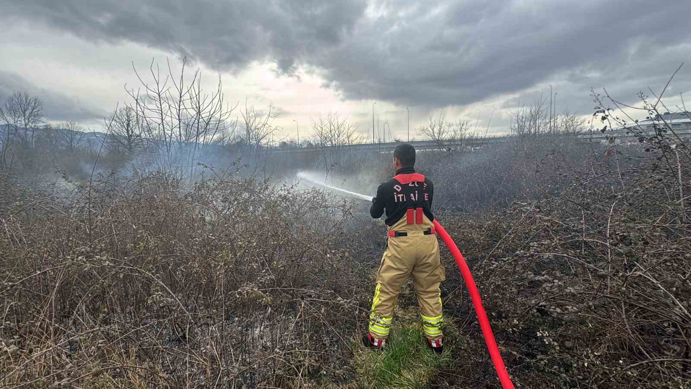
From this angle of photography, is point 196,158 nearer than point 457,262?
No

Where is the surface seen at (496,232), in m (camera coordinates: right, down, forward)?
(2.10, 0.53, 4.19)

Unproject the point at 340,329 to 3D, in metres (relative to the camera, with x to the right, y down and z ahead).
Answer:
(-0.05, 1.40, 3.13)

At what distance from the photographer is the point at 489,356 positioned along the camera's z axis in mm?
2775

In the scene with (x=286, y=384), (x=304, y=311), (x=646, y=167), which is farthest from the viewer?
(x=646, y=167)

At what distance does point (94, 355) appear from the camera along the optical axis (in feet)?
6.88

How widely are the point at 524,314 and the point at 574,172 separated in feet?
13.6

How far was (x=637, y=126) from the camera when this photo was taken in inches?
146

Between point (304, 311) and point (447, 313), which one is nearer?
point (304, 311)

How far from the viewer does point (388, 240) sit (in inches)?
120

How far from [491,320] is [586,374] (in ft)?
3.54

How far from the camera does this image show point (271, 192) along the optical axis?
596 centimetres

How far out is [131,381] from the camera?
7.02 feet

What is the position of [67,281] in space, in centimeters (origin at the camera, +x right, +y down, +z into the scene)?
(-266, 83, 288)

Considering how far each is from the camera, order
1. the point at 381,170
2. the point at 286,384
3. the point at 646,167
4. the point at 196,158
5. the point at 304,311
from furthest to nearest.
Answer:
the point at 381,170, the point at 196,158, the point at 646,167, the point at 304,311, the point at 286,384

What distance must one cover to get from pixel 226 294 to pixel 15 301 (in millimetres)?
1550

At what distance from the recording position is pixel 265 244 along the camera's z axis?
3.75 metres

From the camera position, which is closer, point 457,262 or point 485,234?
point 457,262

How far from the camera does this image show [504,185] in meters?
8.29

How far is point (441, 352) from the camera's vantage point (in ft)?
9.42

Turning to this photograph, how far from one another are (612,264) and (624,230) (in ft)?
1.28

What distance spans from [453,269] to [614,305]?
194 cm

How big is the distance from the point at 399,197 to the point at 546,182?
17.1ft
